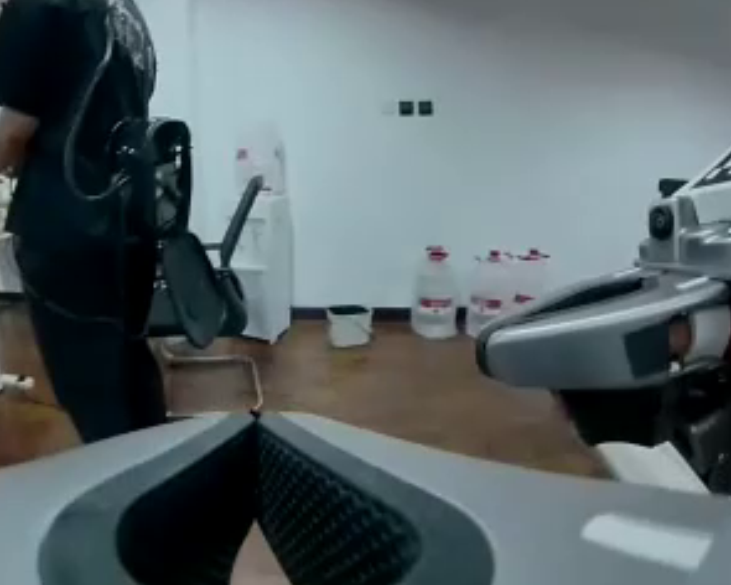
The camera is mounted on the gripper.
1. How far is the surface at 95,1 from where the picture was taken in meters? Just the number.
0.42
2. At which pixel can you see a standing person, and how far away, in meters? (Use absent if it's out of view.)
70,206, 0.51 metres
